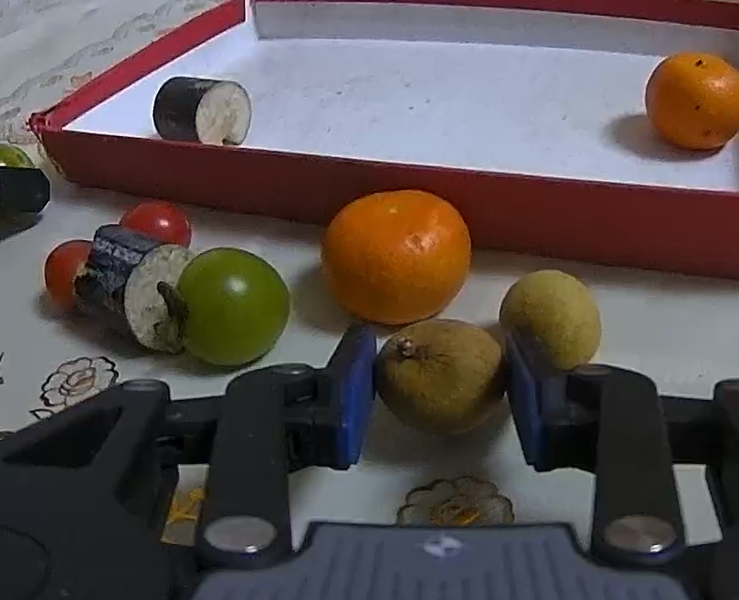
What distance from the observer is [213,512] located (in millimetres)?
67

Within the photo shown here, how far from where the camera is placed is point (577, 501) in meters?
0.149

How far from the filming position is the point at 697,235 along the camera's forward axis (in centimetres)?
18.9

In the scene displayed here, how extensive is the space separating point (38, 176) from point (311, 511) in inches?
7.57

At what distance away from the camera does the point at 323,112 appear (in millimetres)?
327

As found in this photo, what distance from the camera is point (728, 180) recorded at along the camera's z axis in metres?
0.235

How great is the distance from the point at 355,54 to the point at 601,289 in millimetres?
242

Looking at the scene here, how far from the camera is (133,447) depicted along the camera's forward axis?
0.078 m

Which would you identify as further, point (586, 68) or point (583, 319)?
point (586, 68)

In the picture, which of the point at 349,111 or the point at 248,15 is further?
the point at 248,15

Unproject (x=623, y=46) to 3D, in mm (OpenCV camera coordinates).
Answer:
(138, -136, 333)

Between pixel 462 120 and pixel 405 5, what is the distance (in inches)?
4.70

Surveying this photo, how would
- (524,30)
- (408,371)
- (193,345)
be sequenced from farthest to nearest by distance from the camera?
(524,30), (193,345), (408,371)

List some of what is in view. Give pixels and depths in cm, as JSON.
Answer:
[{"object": "small orange", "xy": [695, 100], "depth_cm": 23.5}, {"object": "green tomato", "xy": [232, 305], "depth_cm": 18.6}, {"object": "brown longan", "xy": [442, 376], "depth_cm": 13.5}, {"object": "tray", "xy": [552, 226], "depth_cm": 20.7}]

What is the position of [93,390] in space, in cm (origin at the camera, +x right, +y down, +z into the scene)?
(-8.5, 3.0, 19.7)

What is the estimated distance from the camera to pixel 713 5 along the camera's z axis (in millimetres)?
300

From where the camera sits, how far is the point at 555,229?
8.18 inches

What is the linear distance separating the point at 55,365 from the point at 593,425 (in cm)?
17.6
